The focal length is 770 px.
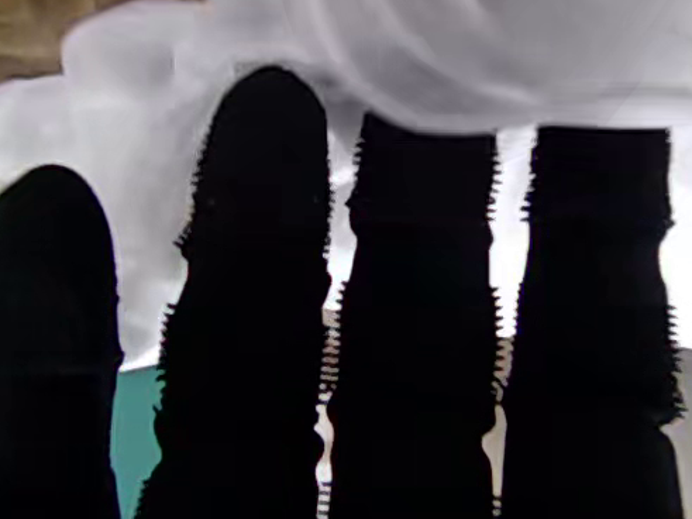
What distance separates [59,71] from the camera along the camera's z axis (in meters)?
0.11

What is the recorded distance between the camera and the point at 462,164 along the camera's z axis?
0.10 m

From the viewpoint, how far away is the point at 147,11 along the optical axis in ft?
0.32

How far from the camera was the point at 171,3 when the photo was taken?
3.80 inches

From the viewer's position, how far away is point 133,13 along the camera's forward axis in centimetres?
9.8

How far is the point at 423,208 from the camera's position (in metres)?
0.10

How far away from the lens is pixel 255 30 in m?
0.10

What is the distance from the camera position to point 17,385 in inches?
4.29
